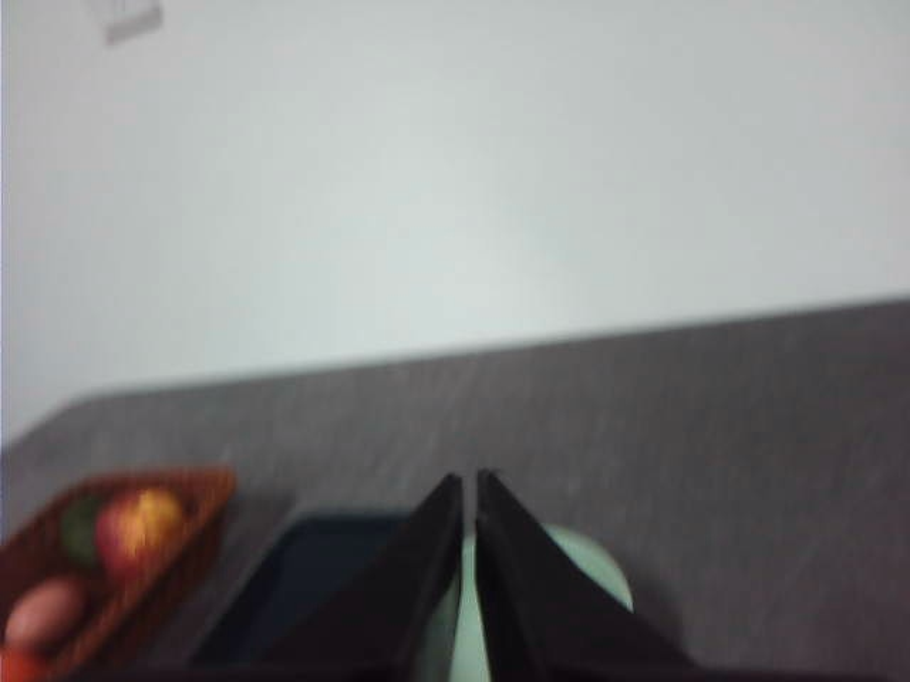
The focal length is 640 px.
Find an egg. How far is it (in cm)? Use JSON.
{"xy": [49, 611], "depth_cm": 46.0}
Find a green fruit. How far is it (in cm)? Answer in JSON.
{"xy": [77, 522], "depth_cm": 53.2}
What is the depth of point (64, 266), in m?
0.920
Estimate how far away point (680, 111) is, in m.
0.629
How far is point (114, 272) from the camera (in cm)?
90.2
